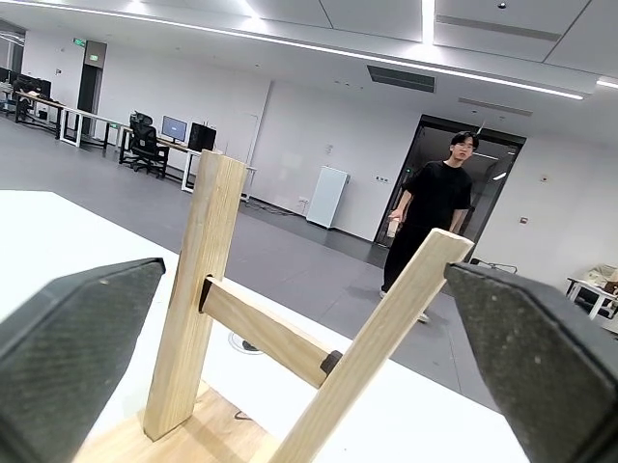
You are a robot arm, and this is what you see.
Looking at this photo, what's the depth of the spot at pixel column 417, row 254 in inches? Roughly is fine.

6

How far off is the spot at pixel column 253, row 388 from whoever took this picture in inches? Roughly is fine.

13

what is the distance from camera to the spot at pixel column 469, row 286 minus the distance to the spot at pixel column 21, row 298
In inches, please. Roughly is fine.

-10

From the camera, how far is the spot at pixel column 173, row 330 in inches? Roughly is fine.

8

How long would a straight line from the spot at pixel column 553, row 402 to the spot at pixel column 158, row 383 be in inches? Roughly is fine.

9

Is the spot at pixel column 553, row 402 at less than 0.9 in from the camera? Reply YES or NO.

NO

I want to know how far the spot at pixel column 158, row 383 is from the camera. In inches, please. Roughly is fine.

8

